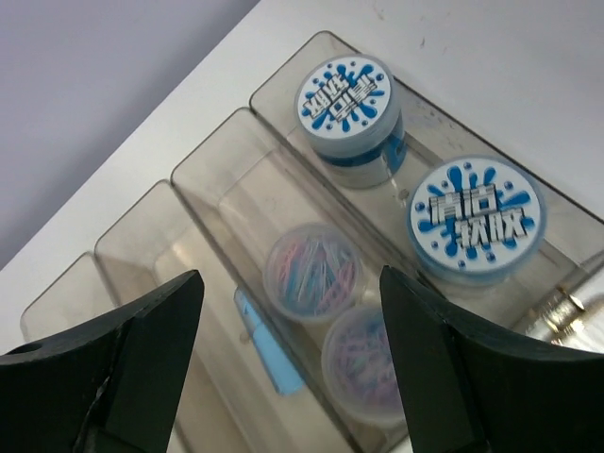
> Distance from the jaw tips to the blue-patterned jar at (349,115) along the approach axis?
11.3 centimeters
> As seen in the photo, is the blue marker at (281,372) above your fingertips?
no
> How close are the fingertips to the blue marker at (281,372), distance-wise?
11.9 centimeters
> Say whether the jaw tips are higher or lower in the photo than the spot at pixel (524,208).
lower
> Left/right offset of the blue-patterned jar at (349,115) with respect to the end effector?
3.3 centimeters to the right
